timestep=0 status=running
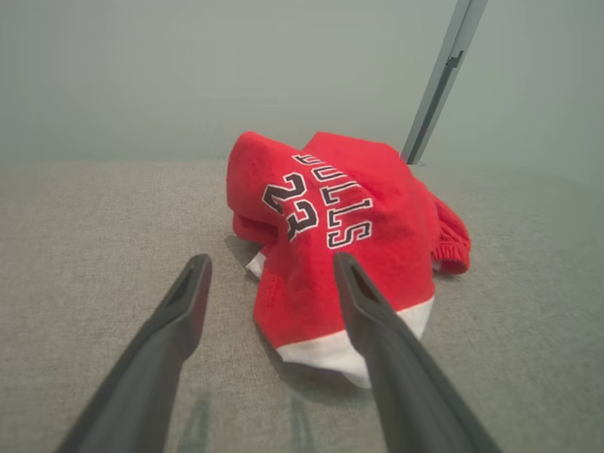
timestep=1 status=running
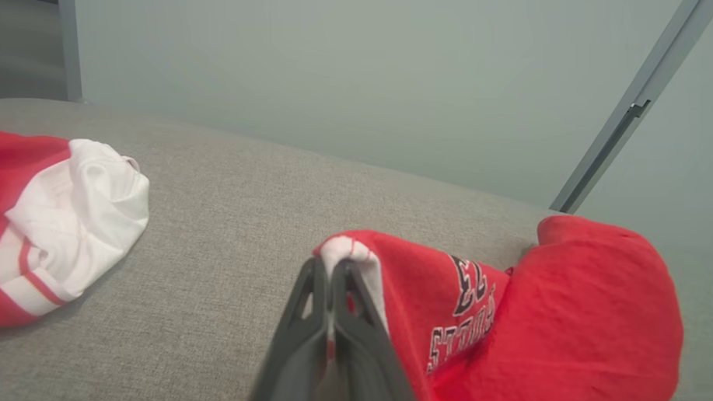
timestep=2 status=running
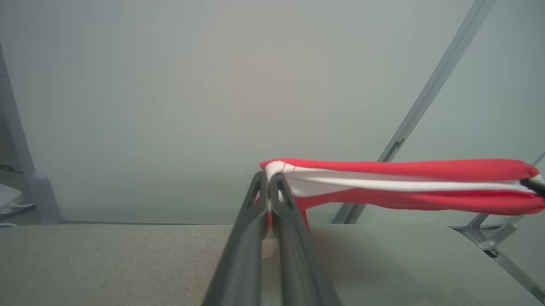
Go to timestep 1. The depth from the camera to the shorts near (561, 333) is 19.1 cm.
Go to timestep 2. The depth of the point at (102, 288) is 22.4 cm.
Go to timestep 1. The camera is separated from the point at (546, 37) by 68.0 cm.
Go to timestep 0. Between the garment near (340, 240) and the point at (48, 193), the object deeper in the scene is the point at (48, 193).
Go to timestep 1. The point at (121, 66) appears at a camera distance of 66.3 cm.
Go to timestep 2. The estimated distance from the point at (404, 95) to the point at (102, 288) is 67.1 cm.
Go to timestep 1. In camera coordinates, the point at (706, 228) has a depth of 89.3 cm.
